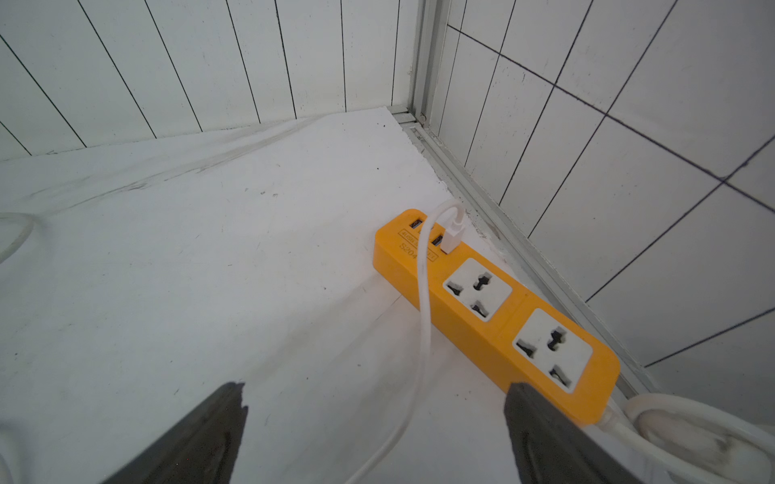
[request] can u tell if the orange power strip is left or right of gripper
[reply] Right!
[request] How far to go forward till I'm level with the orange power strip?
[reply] 5.7 centimeters.
